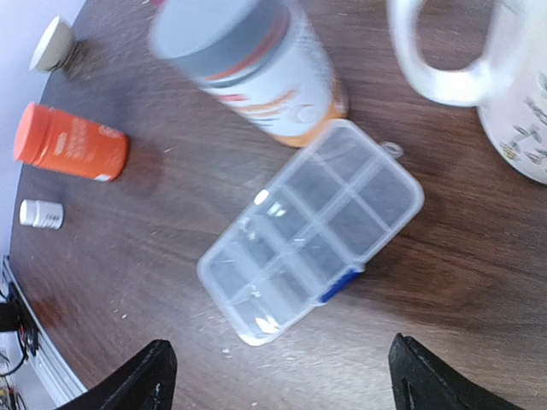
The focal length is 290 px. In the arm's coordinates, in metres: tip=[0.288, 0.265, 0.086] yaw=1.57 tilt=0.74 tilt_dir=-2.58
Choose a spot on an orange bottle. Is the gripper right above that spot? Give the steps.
Orange bottle: at (55, 140)
Spot straight below the gripper: (337, 319)
Gap right in the picture ≈ -0.197 m
Gap up in the picture ≈ 0.127 m
Picture right, in the arm's axes = (cos(yaw), sin(yaw)) = (cos(1.57), sin(1.57)) = (0.001, 1.000)
Picture up, in the arm's axes = (-sin(yaw), cos(yaw)) = (-1.000, 0.001)
Move = gap right × picture right + gap up × picture up = -0.197 × (0.001, 1.000) + 0.127 × (-1.000, 0.001) = (-0.127, -0.197) m
Target = tip + move = (0.288, 0.265) + (-0.127, -0.197) = (0.161, 0.068) m
Length of the move = √((-0.127)² + (-0.197)²) = 0.234 m
Lined up (within 0.02 m)? 0.234 ≥ 0.02, so no
